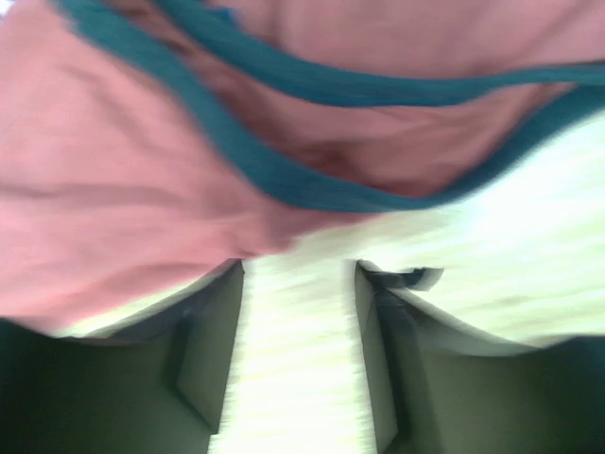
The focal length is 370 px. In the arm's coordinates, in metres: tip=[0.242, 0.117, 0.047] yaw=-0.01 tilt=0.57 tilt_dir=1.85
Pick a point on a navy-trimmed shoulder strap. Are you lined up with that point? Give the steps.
Navy-trimmed shoulder strap: at (280, 177)
Spot straight below the gripper: (312, 238)
Gap right in the image ≈ -0.014 m
Gap up in the image ≈ 0.031 m
Image right, in the arm's axes = (cos(yaw), sin(yaw)) = (cos(-0.01), sin(-0.01)) = (1.000, -0.010)
Image up, in the arm's axes = (-sin(yaw), cos(yaw)) = (0.010, 1.000)
Move = gap right × image right + gap up × image up = -0.014 × (1.000, -0.010) + 0.031 × (0.010, 1.000) = (-0.014, 0.031) m
Goal = tip + move = (0.242, 0.117) + (-0.014, 0.031) = (0.228, 0.148) m
Distance to move = √((-0.014)² + 0.031²) = 0.034 m
Lined up (within 0.02 m)? 0.034 ≥ 0.02, so no
